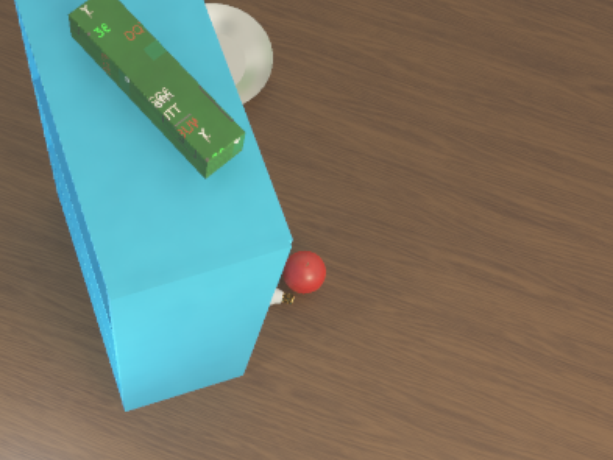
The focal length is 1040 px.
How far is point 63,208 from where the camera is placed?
1.525 m

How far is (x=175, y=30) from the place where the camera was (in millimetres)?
1050

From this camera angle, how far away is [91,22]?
3.263 feet

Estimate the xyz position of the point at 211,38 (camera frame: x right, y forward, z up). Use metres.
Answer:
(-0.096, 1.052, 0.192)

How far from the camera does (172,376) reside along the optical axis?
4.375ft

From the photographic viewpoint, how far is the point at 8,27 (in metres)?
1.634

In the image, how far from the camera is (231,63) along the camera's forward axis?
166.0cm

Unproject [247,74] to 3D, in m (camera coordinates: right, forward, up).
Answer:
(-0.094, 1.654, 0.245)

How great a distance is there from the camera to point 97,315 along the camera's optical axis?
147.4 centimetres

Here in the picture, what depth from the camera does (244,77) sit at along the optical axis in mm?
1653

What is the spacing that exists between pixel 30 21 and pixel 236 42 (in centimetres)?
66.8
